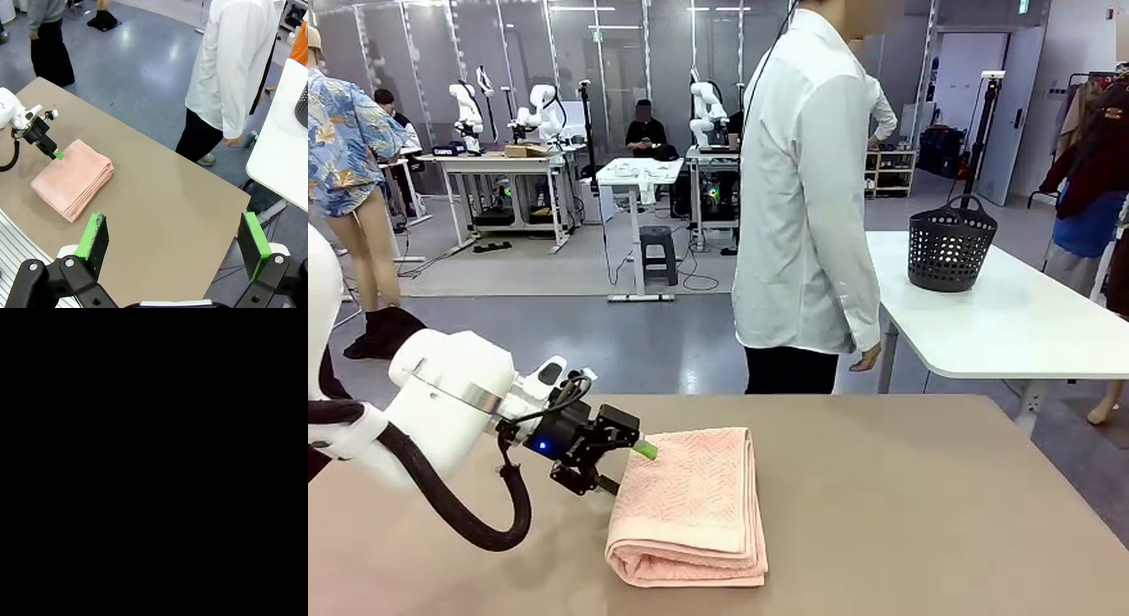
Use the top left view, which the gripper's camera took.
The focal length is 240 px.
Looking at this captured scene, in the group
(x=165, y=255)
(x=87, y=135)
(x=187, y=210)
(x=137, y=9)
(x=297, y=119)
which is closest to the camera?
(x=165, y=255)

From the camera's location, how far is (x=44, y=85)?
3.572 feet

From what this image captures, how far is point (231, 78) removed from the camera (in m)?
0.738

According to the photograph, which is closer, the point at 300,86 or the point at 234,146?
the point at 300,86

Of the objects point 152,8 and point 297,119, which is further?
point 152,8

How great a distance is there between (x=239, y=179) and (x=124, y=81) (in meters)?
1.517

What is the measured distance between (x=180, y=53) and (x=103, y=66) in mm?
958

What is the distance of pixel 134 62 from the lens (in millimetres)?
2576

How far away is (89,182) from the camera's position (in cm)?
77.8

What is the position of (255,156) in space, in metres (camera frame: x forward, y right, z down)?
(0.967, 0.444, 0.009)

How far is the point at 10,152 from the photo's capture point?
34.53 inches

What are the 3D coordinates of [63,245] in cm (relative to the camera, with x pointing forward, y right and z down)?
(71.1, -30.6, 30.3)

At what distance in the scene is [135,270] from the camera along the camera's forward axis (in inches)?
27.23

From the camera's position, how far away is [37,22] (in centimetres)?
133.7

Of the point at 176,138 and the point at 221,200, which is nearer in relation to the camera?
the point at 221,200

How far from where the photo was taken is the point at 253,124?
2241 millimetres

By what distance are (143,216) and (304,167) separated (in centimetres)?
77.8

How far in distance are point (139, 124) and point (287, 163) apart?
1.414 m

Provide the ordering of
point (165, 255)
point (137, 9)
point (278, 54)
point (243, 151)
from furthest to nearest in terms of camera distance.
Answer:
point (137, 9) → point (278, 54) → point (243, 151) → point (165, 255)

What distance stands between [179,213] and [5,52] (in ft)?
10.696

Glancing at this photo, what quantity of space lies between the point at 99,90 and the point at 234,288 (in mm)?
2160

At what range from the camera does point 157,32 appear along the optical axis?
117.67 inches

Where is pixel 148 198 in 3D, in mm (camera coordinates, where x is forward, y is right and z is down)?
(828, -20, 159)
